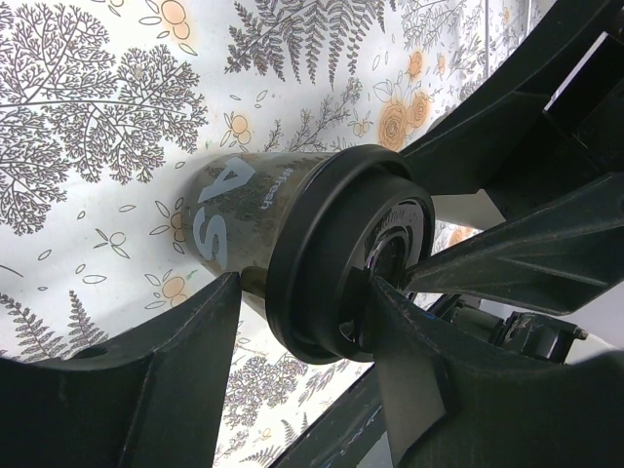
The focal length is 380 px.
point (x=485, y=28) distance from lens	15 inches
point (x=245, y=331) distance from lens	10 inches
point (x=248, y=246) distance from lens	6 inches
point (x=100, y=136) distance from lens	6 inches
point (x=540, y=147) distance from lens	7 inches
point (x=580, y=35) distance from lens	6 inches
